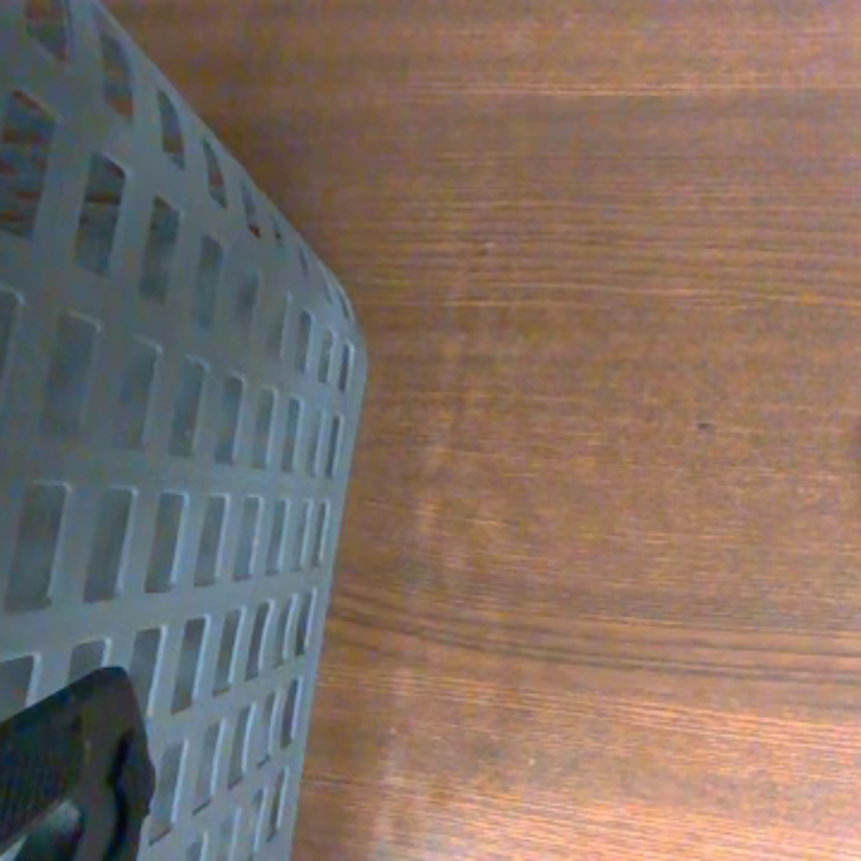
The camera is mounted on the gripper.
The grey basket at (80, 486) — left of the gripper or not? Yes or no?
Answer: Yes
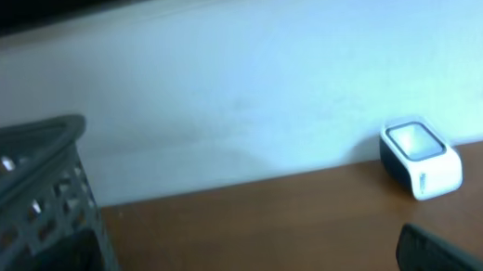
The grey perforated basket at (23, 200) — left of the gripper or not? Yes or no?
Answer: Yes
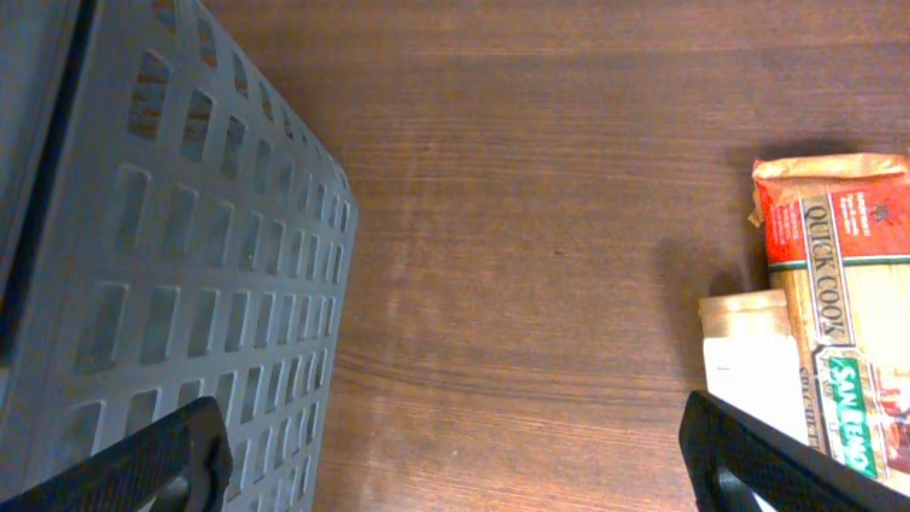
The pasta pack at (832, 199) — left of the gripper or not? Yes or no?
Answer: No
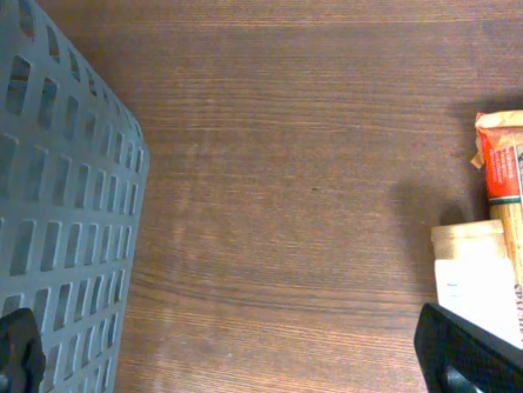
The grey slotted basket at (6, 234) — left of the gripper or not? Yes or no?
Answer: Yes
